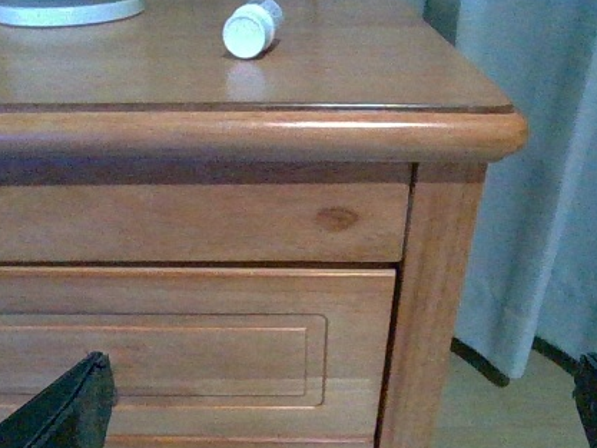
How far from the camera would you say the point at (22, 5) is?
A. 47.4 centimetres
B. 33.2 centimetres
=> A
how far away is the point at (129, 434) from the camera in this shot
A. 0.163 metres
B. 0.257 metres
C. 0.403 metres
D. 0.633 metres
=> C
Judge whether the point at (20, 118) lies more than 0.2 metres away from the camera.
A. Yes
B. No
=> A
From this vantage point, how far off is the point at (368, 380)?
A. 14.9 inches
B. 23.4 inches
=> A
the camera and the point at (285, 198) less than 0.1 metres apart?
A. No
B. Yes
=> A
